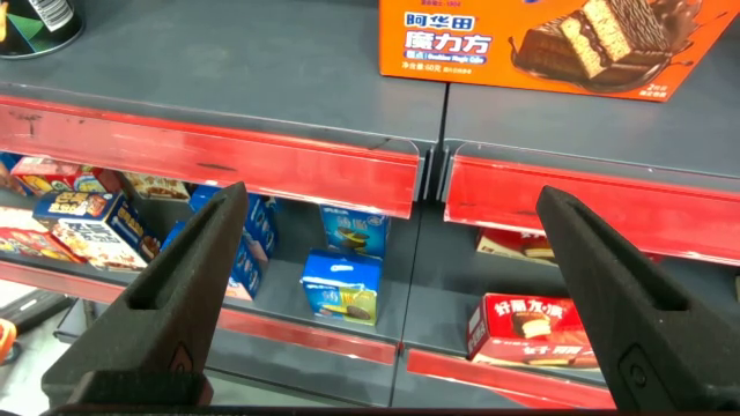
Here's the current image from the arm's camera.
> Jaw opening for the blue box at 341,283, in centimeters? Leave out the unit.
10
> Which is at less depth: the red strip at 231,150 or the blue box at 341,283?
red strip
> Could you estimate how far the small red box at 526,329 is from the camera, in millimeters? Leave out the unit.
451
